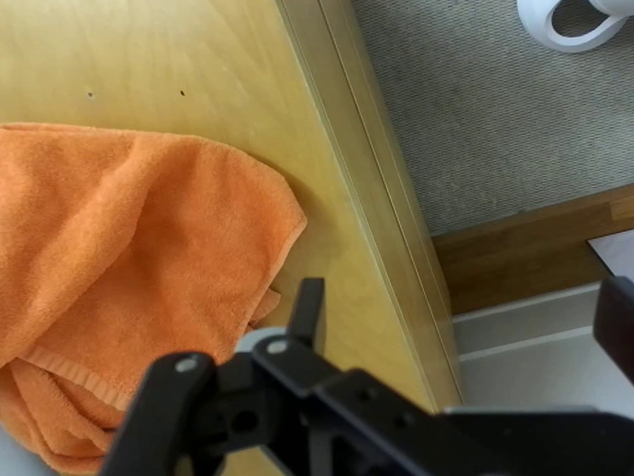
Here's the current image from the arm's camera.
[INFO] depth reading for the towel at (106,235) (cm): 40.4
[INFO] the point at (101,377) camera depth (cm): 39.5
[INFO] the point at (79,159) depth estimate (cm): 42.1
[INFO] the point at (347,251) depth (cm): 47.7
[INFO] the point at (204,314) depth (cm): 42.9
[INFO] the point at (442,65) depth value (cm): 108.9
[INFO] distance from camera to the point at (539,381) (cm): 90.5
